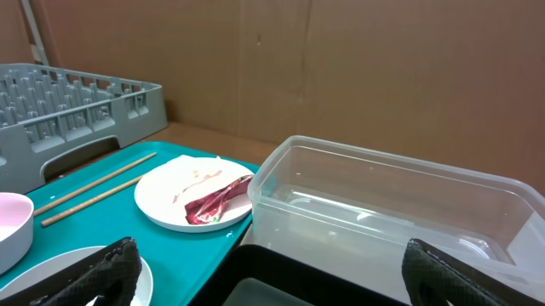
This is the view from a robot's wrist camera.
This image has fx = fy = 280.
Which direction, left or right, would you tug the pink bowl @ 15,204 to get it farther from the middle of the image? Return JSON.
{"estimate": "left"}
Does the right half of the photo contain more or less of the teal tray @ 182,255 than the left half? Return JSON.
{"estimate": "less"}
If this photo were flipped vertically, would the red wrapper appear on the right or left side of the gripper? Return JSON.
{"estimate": "left"}
